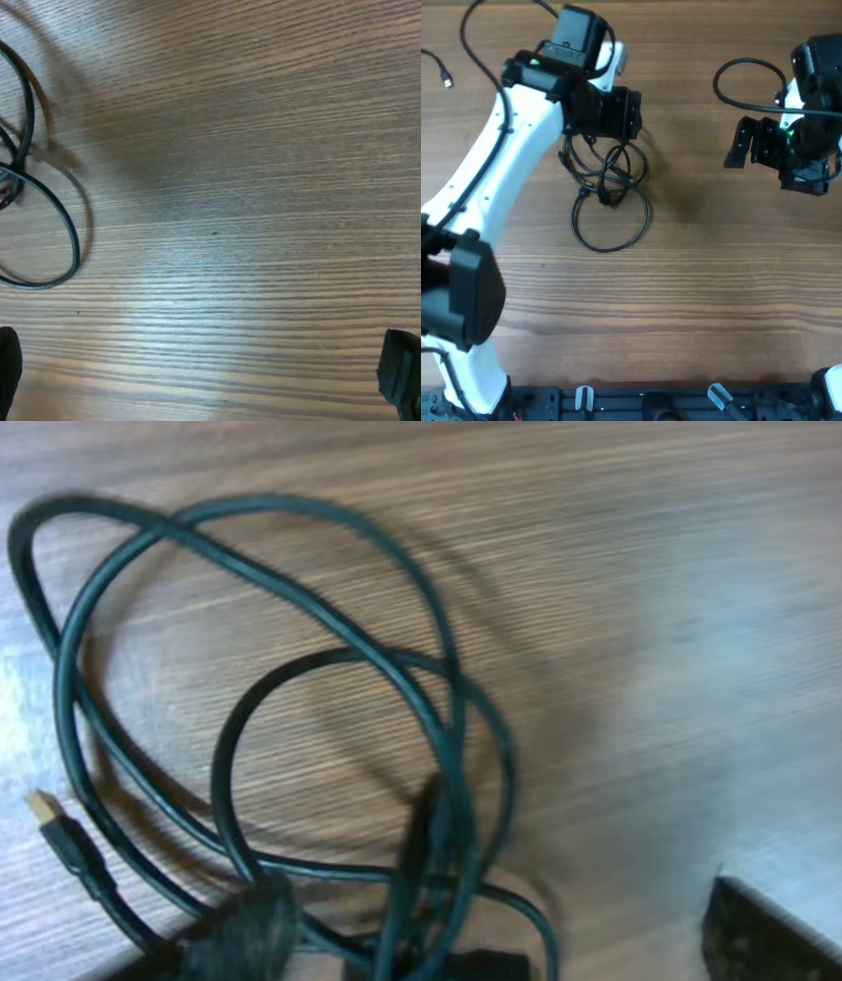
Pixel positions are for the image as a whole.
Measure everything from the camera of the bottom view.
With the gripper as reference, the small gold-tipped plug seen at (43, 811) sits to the left.
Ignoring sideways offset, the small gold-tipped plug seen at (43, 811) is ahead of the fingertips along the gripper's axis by 0.09 m.
